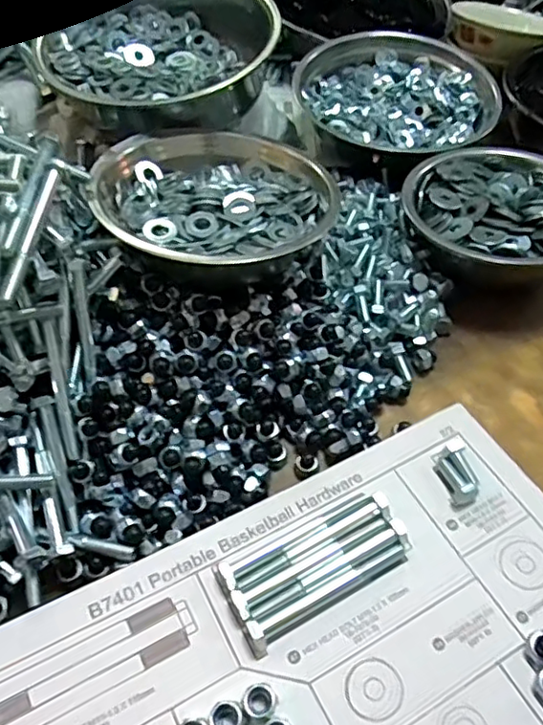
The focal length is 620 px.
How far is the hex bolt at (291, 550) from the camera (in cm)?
38.6
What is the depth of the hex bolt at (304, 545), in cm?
38.1
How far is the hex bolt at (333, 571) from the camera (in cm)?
37.0
